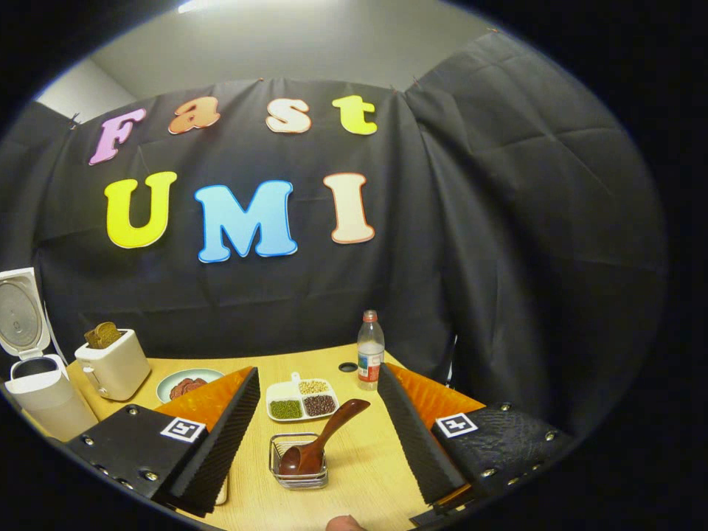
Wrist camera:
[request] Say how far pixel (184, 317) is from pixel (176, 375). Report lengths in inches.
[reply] 11.8
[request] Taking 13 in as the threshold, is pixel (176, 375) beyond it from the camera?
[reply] yes
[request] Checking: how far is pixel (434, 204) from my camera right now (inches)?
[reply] 33.3
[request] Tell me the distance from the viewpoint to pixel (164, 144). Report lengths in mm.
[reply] 587
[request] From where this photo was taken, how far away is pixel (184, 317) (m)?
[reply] 0.682
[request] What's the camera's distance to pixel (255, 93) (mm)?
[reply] 718
